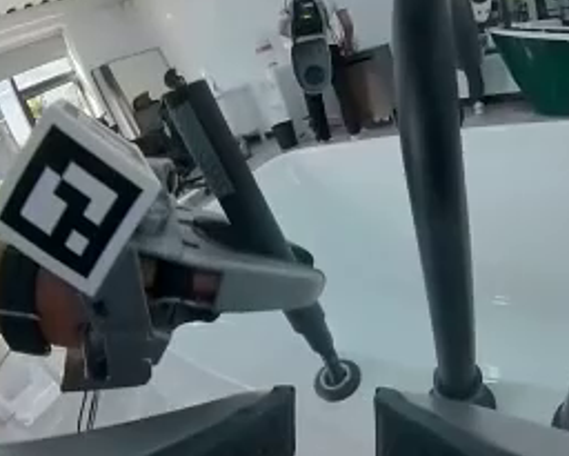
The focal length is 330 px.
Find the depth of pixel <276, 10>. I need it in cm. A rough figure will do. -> 331 cm
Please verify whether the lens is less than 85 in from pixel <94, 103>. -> No
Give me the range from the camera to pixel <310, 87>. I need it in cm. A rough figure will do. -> 253 cm
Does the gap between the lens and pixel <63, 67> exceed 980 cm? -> No
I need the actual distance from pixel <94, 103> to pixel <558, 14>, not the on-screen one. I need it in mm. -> 5609 mm
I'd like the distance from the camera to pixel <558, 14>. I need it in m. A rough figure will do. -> 2.05 m
